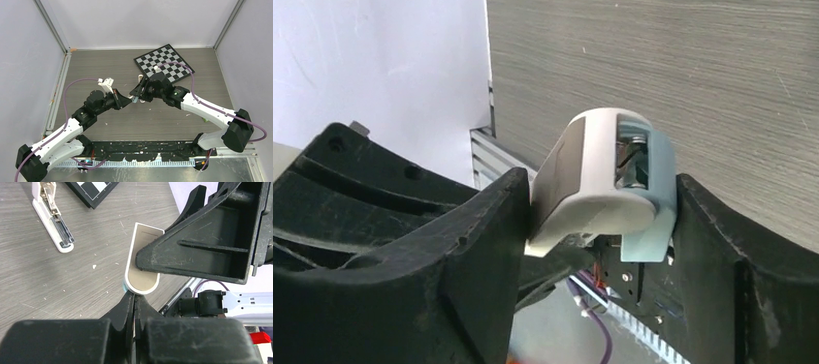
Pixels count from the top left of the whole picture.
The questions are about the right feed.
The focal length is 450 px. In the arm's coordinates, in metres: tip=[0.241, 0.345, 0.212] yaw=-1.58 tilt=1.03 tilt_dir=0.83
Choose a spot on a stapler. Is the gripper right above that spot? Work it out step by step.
Stapler: pixel (603, 170)
Going straight down, the gripper lands at: (598, 182)
Offset right in the picture ≈ 0.019 m
Offset up in the picture ≈ 0.013 m
Picture right, in the arm's axes = (cos(yaw), sin(yaw)) = (cos(-1.58), sin(-1.58)) = (-0.009, -1.000)
Picture up, in the arm's axes = (-sin(yaw), cos(yaw)) = (1.000, -0.009)
Move = offset right × picture right + offset up × picture up = 0.019 × (-0.009, -1.000) + 0.013 × (1.000, -0.009) = (0.013, -0.019) m
New position = tip + move = (0.241, 0.345) + (0.013, -0.019) = (0.254, 0.326) m
Distance to move = √(0.013² + (-0.019)²) = 0.023 m
Lined up (within 0.02 m)? 0.023 ≥ 0.02, so no
